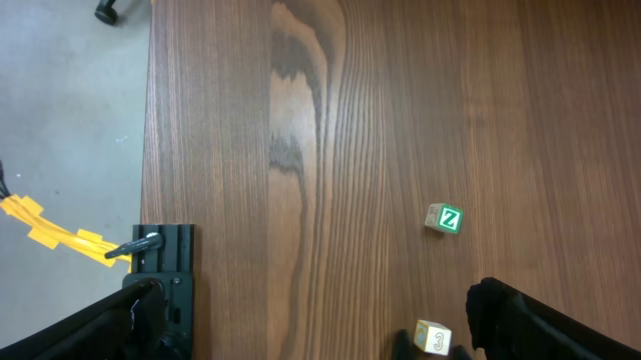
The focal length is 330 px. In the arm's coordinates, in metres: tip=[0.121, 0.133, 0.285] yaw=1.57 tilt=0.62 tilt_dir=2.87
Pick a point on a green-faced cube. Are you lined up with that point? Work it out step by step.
Green-faced cube: pixel (444, 218)
Going straight down, the gripper lands at: (272, 241)
Gap right in the picture ≈ 0.205 m
Gap up in the picture ≈ 0.030 m
Picture right, in the arm's axes = (cos(yaw), sin(yaw)) = (cos(1.57), sin(1.57)) = (0.001, 1.000)
Picture up, in the arm's axes = (-sin(yaw), cos(yaw)) = (-1.000, 0.001)
Move = gap right · picture right + gap up · picture up = 0.205 · (0.001, 1.000) + 0.030 · (-1.000, 0.001) = (-0.030, 0.205) m
New position = tip + move = (0.121, 0.133) + (-0.030, 0.205) = (0.091, 0.338) m
Distance to move = √((-0.030)² + 0.205²) = 0.207 m
Lined up (within 0.02 m)? 0.207 ≥ 0.02, so no
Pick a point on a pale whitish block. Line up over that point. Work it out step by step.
Pale whitish block: pixel (435, 343)
Going straight down, the gripper lands at: (272, 241)
Gap right in the picture ≈ 0.176 m
Gap up in the picture ≈ -0.107 m
Picture right, in the arm's axes = (cos(yaw), sin(yaw)) = (cos(1.57), sin(1.57)) = (0.001, 1.000)
Picture up, in the arm's axes = (-sin(yaw), cos(yaw)) = (-1.000, 0.001)
Move = gap right · picture right + gap up · picture up = 0.176 · (0.001, 1.000) + (-0.107) · (-1.000, 0.001) = (0.107, 0.176) m
New position = tip + move = (0.121, 0.133) + (0.107, 0.176) = (0.228, 0.309) m
Distance to move = √(0.107² + 0.176²) = 0.206 m
Already lined up (within 0.02 m)? 0.206 ≥ 0.02, so no
